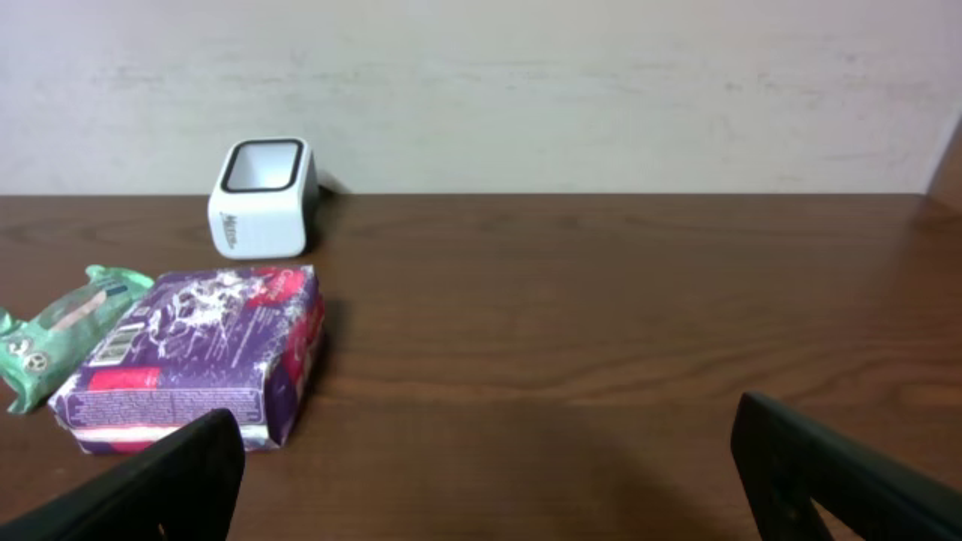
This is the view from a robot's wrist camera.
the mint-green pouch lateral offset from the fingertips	28.3 centimetres left
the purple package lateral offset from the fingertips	15.6 centimetres left
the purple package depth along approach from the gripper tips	16.3 centimetres
